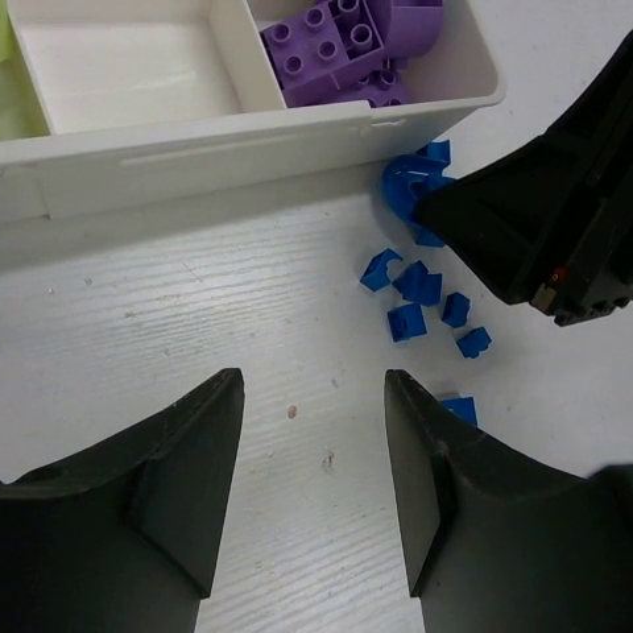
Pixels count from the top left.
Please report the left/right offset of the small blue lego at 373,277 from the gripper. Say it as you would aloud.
right by two centimetres
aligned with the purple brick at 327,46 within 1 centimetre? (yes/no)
no
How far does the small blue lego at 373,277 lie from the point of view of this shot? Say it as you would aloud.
twenty-five centimetres
